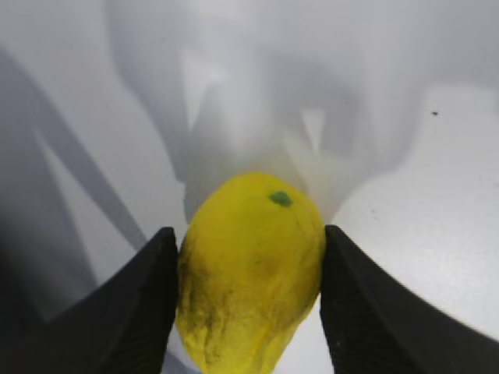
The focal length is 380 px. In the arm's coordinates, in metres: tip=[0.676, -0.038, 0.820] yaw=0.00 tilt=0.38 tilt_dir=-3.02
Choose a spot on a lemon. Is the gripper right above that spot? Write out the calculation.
Lemon: at (249, 266)
Going straight down, the gripper lands at: (247, 252)
Error right in the image ≈ 0.005 m
Error up in the image ≈ 0.007 m (as if seen from straight overhead; perspective puts the point's pixel below the landing spot)
Image right, in the arm's axes = (cos(yaw), sin(yaw)) = (cos(0.00), sin(0.00)) = (1.000, 0.000)
Image up, in the arm's axes = (-sin(yaw), cos(yaw)) = (0.000, 1.000)
Move = error right * image right + error up * image up = 0.005 * (1.000, 0.000) + 0.007 * (0.000, 1.000) = (0.005, 0.007) m
New position = tip + move = (0.676, -0.038) + (0.005, 0.007) = (0.681, -0.031) m
Length of the move = sqrt(0.005^2 + 0.007^2) = 0.009 m
Lined up (within 0.02 m)? 0.009 < 0.02, so yes
